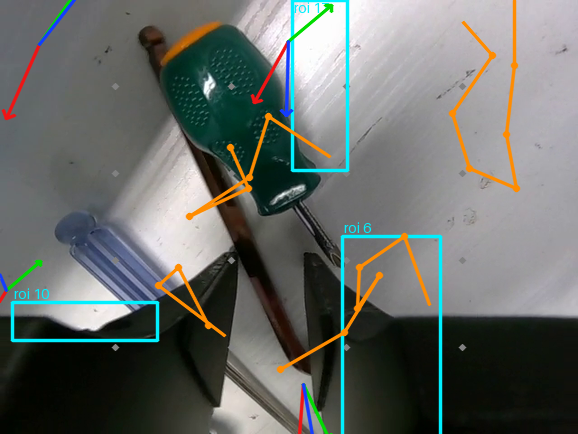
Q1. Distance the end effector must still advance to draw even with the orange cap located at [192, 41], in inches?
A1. About 0.7 inches.

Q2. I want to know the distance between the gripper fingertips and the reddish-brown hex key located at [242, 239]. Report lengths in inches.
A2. About 0.6 inches.

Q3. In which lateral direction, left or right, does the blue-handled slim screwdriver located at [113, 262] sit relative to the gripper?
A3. Left.

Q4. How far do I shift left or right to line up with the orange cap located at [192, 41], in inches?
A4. Left 0.8 inches.

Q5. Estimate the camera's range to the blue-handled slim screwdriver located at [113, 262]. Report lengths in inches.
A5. About 5.6 inches.

